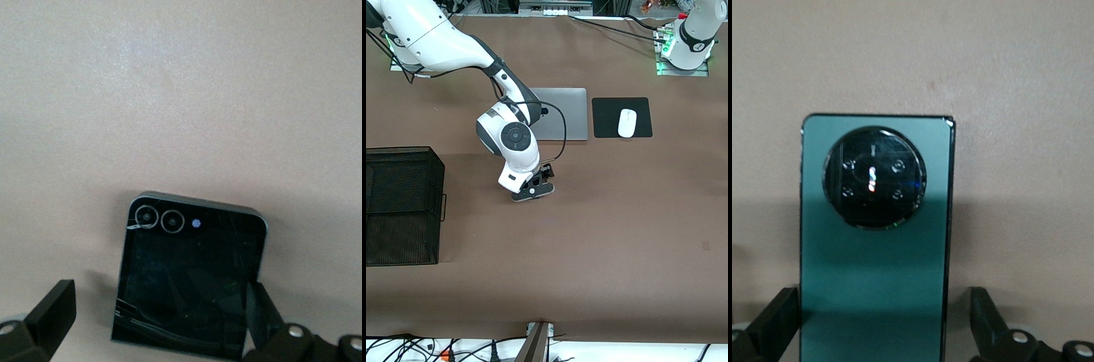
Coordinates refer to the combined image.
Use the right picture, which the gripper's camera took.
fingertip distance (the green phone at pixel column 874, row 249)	4.4 cm
